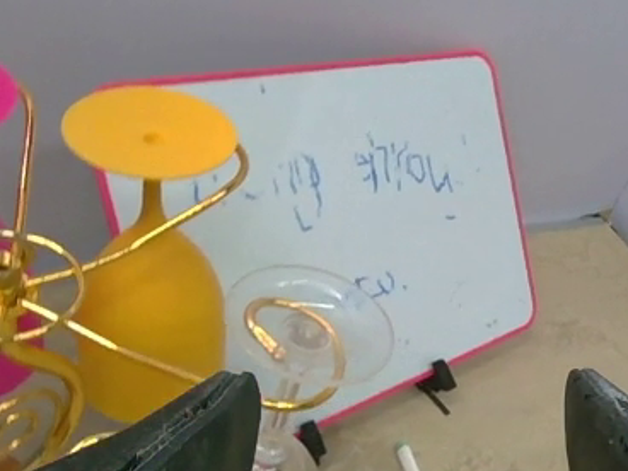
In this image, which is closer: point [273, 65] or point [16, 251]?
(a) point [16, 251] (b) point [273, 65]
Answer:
a
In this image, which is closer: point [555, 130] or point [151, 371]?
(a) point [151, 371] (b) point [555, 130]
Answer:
a
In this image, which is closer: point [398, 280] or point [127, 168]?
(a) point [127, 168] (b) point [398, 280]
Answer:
a
